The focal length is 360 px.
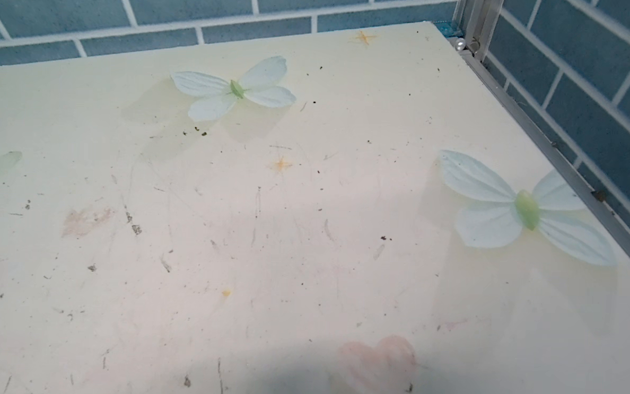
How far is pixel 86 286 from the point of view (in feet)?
0.622

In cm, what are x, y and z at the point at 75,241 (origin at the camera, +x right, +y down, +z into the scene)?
(-14.6, 2.6, 21.1)

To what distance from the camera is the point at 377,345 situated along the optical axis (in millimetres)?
167

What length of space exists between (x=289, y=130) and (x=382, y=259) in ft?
0.426

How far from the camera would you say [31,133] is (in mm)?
287

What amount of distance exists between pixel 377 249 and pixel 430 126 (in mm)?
126

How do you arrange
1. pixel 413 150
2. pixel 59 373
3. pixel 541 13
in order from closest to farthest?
pixel 59 373 → pixel 413 150 → pixel 541 13

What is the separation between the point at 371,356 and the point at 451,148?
0.167 metres

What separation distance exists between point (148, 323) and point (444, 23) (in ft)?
1.414

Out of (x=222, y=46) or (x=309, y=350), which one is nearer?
(x=309, y=350)

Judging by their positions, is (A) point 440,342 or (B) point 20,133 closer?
(A) point 440,342

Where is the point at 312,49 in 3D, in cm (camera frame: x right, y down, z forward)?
(-0.3, -13.2, 37.8)

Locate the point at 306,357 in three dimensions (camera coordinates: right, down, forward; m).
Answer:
(-0.004, 0.072, 0.163)

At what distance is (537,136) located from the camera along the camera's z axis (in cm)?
36.3

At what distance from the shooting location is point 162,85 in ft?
1.096

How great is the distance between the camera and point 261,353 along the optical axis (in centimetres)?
16.3

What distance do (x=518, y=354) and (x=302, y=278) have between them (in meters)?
0.111

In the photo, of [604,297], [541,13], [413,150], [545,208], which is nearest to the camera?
[604,297]

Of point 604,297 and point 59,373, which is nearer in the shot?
point 59,373

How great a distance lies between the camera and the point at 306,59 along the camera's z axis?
1.196 feet

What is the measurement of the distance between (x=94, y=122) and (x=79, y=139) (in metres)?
0.022

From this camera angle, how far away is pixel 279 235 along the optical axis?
215mm

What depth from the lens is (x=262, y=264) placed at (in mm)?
200
